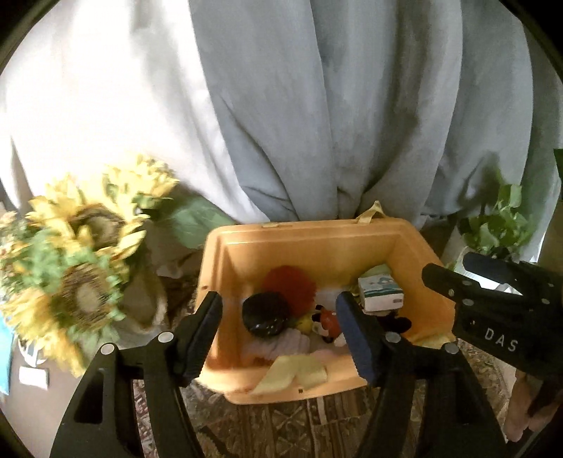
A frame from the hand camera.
Would you say pixel x=165, y=340 is behind pixel x=227, y=388, depth-wise, from the camera's view?
Answer: No
Which of the two, pixel x=240, y=202 or pixel x=361, y=169, is further from the camera?
Answer: pixel x=240, y=202
What is the direct line distance between pixel x=240, y=202 and pixel x=361, y=169? (in inches)
Answer: 7.8
How far from the camera would you say pixel x=257, y=243 is? (in inches)
Answer: 10.9
